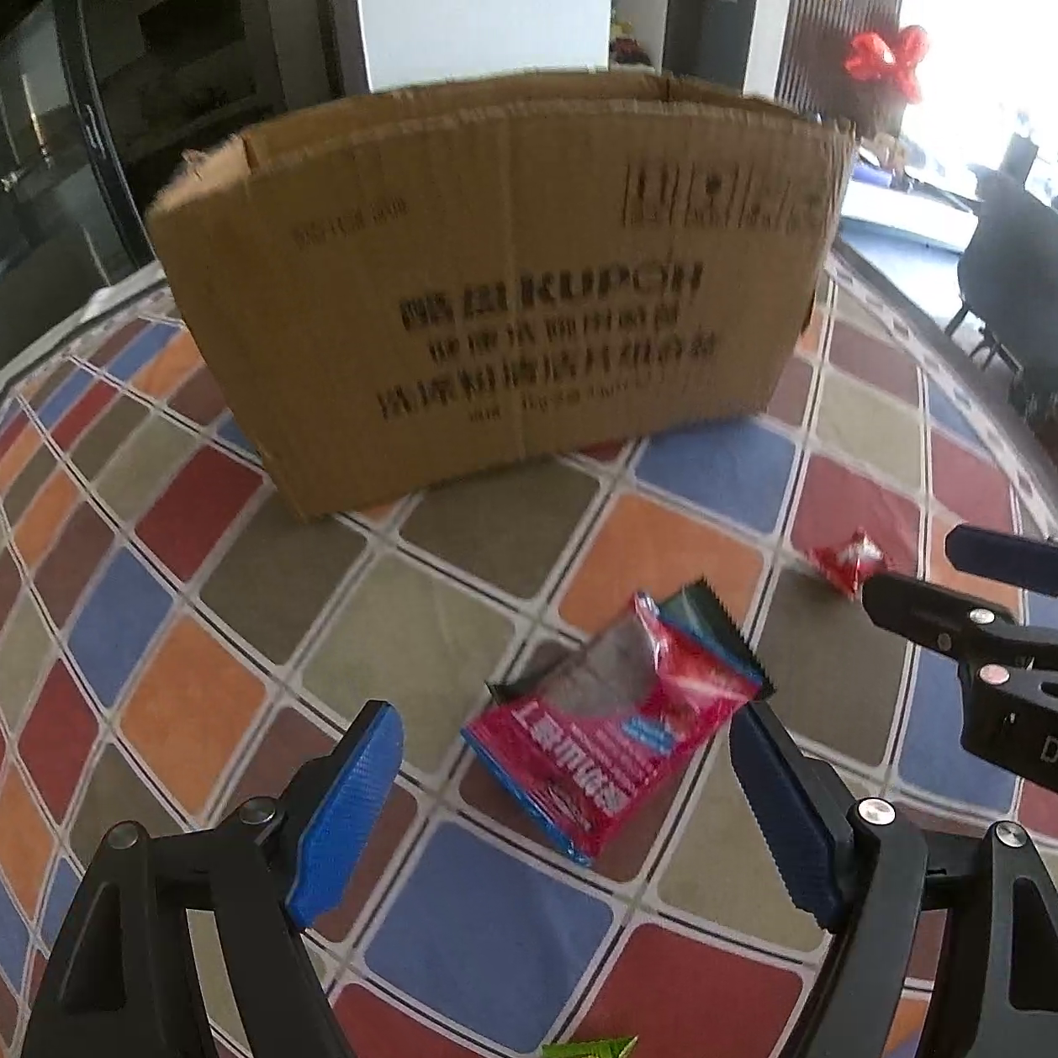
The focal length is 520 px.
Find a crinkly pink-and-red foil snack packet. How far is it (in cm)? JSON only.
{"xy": [615, 741], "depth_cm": 14.4}
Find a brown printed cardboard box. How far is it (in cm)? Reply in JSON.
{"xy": [505, 278], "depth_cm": 13.7}
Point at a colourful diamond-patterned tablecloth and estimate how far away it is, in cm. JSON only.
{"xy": [150, 698], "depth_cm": 16.8}
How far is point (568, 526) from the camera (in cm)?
21.0
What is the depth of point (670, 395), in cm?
20.5
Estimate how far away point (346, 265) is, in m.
0.115
